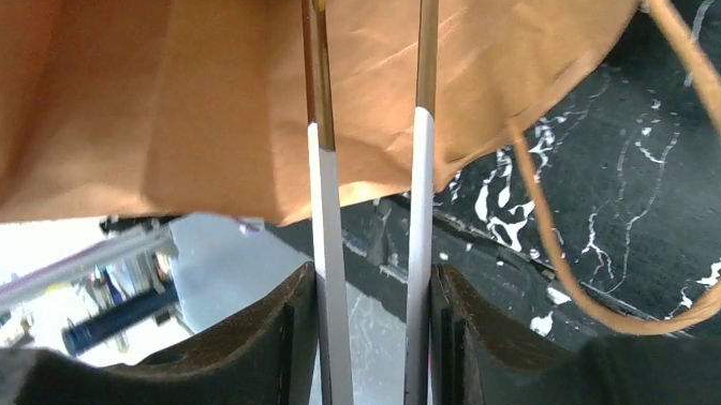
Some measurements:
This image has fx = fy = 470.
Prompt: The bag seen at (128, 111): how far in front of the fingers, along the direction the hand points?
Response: 3.3 inches

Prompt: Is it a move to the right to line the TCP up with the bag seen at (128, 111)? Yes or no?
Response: no

